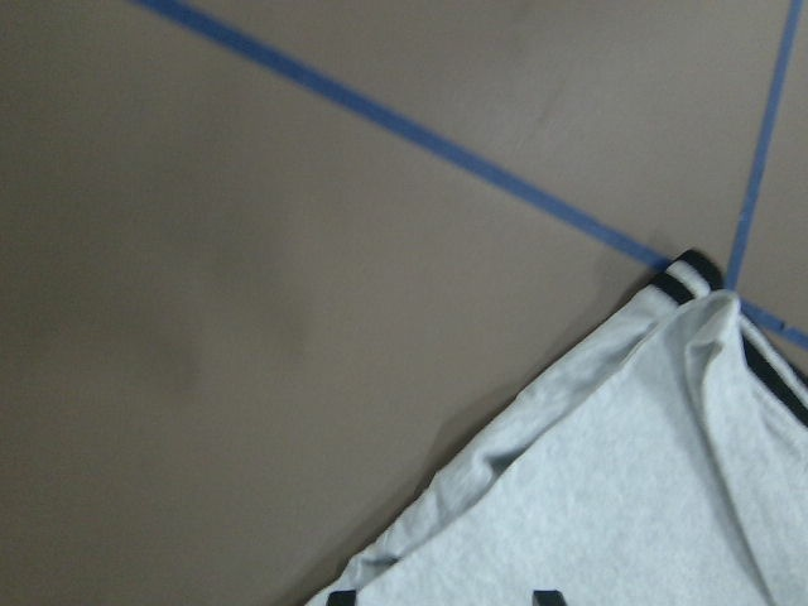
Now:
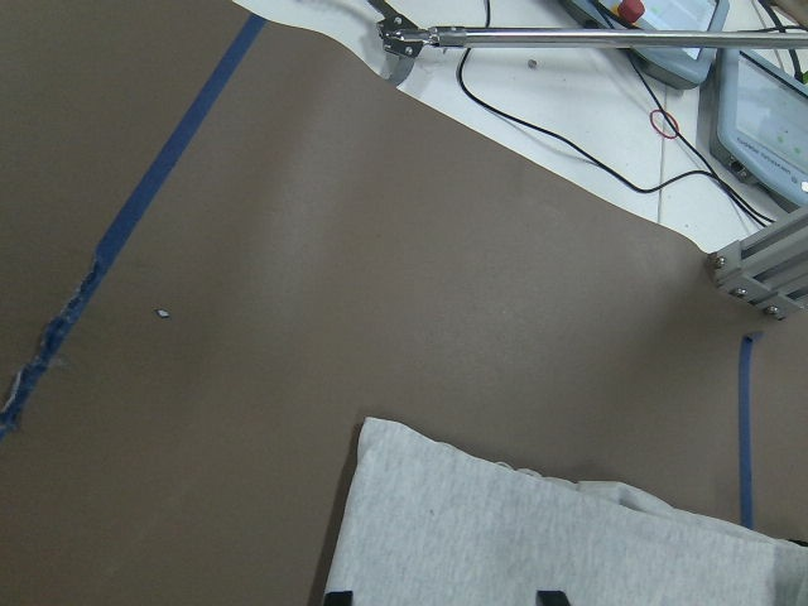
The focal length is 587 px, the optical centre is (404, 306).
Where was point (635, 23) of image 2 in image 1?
out of view
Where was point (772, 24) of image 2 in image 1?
out of view
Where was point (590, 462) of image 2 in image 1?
out of view
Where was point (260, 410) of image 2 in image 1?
out of view
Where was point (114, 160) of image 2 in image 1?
out of view
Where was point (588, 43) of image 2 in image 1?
out of view
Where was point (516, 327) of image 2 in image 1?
out of view
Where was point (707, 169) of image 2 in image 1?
out of view
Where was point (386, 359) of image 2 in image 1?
out of view
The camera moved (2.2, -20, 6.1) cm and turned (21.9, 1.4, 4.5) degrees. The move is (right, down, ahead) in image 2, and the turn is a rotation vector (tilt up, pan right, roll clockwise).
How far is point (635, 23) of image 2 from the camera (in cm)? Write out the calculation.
In image 1: out of view, so can't triangulate
Estimated depth ≈ 68.5 cm
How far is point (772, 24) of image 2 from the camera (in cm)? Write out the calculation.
In image 1: out of view, so can't triangulate
Estimated depth ≈ 90.9 cm
